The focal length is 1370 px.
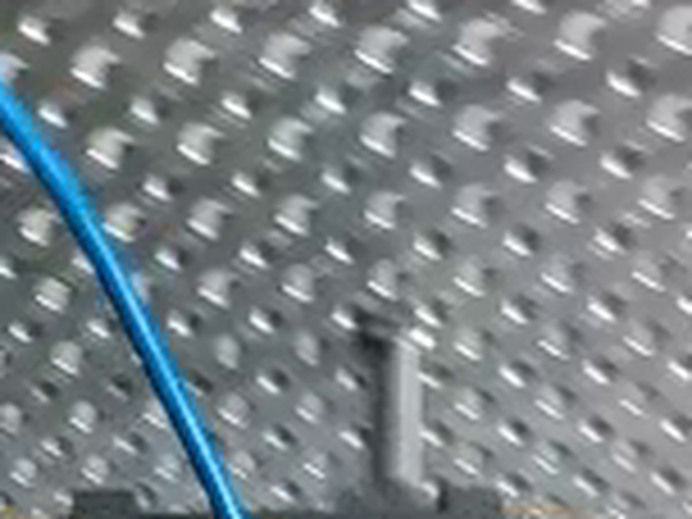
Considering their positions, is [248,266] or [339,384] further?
[339,384]

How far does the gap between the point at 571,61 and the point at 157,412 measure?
139mm

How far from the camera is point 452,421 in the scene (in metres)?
0.35

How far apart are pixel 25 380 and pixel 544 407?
13.1 cm

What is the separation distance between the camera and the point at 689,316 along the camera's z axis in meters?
0.33

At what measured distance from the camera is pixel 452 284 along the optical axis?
32.1cm

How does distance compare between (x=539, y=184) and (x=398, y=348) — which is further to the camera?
(x=398, y=348)

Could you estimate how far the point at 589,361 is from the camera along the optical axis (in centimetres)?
33.5

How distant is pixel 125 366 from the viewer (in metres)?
0.34

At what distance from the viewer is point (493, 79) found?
28.9 cm

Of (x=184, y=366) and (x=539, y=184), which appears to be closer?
(x=539, y=184)

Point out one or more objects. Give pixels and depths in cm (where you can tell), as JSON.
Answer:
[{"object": "blue cable", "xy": [61, 207]}, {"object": "thin post", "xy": [398, 407], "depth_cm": 31.6}]

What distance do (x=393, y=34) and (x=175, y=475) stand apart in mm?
142

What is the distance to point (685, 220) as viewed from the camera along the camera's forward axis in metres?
0.31

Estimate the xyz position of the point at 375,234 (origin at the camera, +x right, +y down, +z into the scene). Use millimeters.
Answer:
(7, -6, 313)

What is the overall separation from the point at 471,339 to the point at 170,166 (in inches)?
3.37

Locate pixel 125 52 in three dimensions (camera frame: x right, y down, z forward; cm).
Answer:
(-4.6, -4.3, 28.6)

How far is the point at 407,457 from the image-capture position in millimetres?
308
